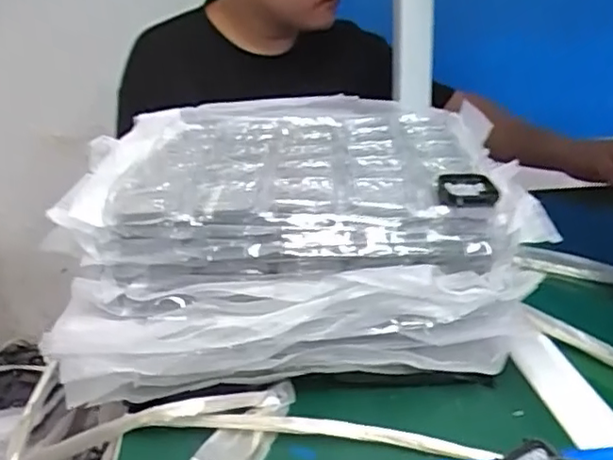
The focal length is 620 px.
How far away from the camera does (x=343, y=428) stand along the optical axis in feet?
1.37

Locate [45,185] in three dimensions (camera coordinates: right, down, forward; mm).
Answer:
(-625, -107, 1493)

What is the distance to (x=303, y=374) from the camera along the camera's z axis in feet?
1.51

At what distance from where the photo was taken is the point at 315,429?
422 mm

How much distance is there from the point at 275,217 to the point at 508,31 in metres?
0.69

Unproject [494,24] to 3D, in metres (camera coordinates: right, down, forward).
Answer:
(0.277, -0.303, 0.917)

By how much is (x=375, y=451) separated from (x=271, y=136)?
314mm

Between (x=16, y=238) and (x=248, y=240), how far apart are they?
131.9 centimetres

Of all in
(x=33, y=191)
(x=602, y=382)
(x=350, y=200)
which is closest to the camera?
(x=350, y=200)

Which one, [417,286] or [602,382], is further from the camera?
[602,382]

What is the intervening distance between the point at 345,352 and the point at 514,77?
821 mm

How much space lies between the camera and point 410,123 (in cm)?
60.0

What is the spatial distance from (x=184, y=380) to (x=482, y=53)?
0.77 m

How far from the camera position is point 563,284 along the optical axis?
0.62 meters

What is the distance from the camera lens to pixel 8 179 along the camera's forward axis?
1.53m

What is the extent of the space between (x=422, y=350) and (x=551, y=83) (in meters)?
0.88

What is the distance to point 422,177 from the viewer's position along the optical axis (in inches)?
19.03

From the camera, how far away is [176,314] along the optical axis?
45.1cm

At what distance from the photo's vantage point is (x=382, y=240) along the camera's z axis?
1.392 feet

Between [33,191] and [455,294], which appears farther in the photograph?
[33,191]

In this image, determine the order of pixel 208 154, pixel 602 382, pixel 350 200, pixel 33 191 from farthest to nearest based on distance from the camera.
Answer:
1. pixel 33 191
2. pixel 208 154
3. pixel 602 382
4. pixel 350 200

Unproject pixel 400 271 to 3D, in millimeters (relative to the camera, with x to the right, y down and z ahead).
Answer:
(66, 29, 435)
